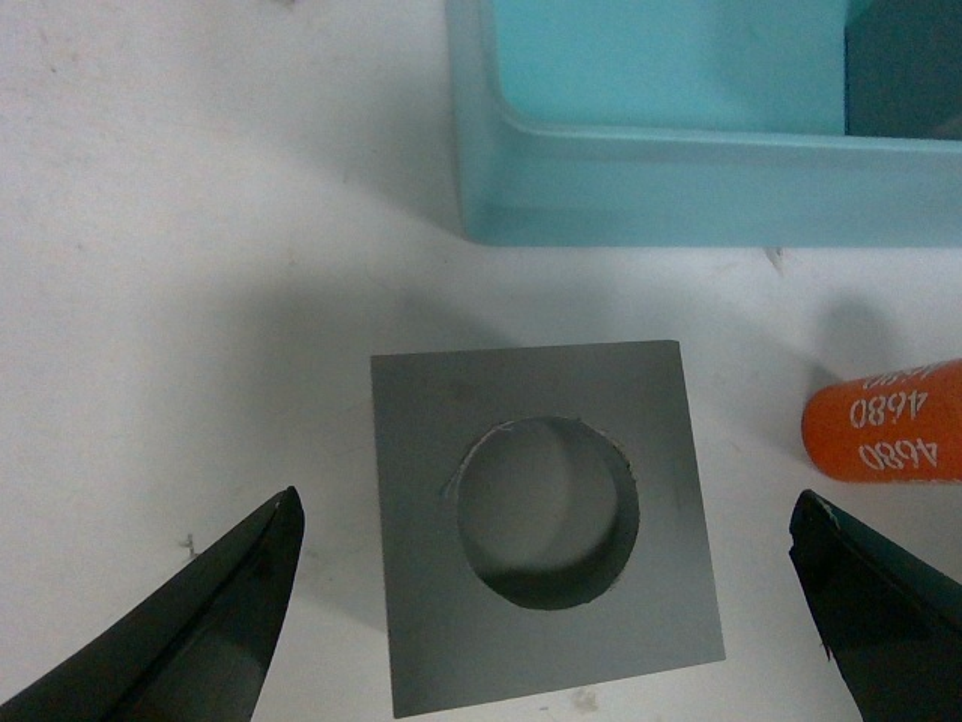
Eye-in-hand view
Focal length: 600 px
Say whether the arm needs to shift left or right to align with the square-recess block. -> Right
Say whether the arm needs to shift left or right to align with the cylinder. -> Right
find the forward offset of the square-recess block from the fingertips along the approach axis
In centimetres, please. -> 4 cm
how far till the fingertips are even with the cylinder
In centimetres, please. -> 10 cm
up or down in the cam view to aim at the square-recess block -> Down
